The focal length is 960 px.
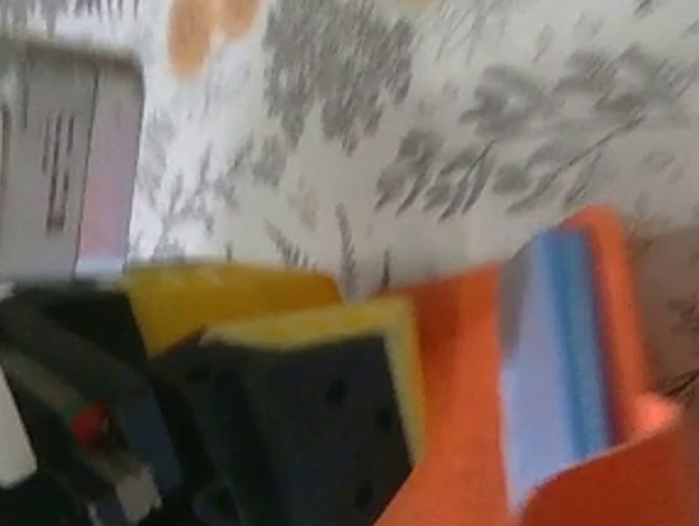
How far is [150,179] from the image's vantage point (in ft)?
1.332

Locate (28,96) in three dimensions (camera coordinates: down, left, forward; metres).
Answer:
(-0.028, 0.053, 0.165)

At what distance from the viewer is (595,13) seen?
0.671 ft

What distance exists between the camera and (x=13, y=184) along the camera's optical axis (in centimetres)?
16.9

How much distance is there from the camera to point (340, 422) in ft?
0.663

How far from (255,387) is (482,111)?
0.305ft

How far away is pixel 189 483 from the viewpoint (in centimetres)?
19.0

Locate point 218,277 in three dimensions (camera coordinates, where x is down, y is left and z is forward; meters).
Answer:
(0.004, 0.033, 0.247)

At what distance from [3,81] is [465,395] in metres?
0.120

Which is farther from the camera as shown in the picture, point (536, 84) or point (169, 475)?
point (536, 84)

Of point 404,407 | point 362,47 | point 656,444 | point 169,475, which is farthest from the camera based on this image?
point 362,47

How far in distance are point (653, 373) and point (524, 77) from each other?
7.7 cm

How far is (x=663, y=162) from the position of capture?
188 millimetres

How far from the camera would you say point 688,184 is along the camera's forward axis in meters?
0.183

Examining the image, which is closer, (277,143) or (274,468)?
(274,468)

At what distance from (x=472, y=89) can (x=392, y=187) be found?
1.58 inches

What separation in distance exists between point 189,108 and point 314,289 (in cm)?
14.2

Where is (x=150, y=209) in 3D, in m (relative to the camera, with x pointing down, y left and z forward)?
(-0.022, 0.081, 0.406)

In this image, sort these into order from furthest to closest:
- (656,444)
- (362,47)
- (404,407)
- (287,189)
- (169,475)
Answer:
(287,189) → (362,47) → (404,407) → (169,475) → (656,444)

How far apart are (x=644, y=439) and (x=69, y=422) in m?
0.102

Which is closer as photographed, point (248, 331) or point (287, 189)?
point (248, 331)

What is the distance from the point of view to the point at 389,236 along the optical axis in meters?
0.266

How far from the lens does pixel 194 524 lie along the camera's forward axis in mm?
185
